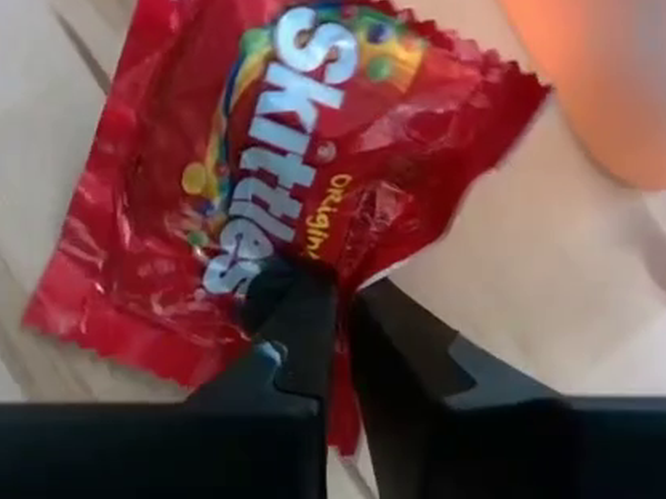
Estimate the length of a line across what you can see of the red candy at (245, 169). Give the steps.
Actual size ~ 6.3 cm
Opposite edges: (103, 112), (428, 242)
Apparent size = sqrt((428 - 103)**2 + (242 - 112)**2) = 350 px
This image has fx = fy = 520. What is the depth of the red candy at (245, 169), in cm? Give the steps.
Distance = focal length * actual size / apparent size = 520 * 6.3 / 350 = 9.4 cm
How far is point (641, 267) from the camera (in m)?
0.104
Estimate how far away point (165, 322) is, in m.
0.093
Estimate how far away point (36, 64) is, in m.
0.093
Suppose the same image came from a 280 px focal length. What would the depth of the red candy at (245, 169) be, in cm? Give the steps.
Distance = focal length * actual size / apparent size = 280 * 6.3 / 350 = 5.0 cm
